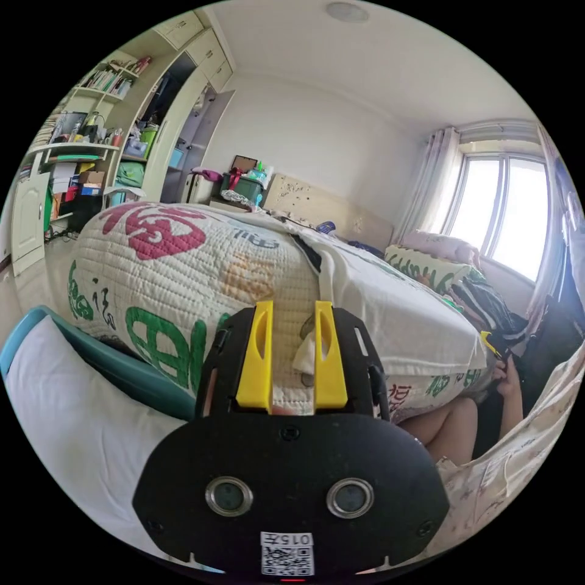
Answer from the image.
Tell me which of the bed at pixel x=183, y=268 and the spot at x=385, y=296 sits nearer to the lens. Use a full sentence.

Between the bed at pixel x=183, y=268 and the spot at x=385, y=296, the one more in the foreground is the bed at pixel x=183, y=268.

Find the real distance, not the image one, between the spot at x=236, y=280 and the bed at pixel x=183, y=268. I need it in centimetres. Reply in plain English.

Straight-line distance, the spot at x=236, y=280 to the bed at pixel x=183, y=268: 8.2 cm.

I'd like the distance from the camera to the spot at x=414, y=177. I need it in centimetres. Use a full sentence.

From the viewpoint of this photo, the spot at x=414, y=177 is 221.8 cm away.

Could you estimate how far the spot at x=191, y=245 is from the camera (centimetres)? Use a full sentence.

From where the picture was taken, the spot at x=191, y=245 is about 23.4 cm away.

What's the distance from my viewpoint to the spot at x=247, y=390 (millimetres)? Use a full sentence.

Looking through the camera, the spot at x=247, y=390 is about 64 mm away.

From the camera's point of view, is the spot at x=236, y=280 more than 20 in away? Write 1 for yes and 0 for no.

0

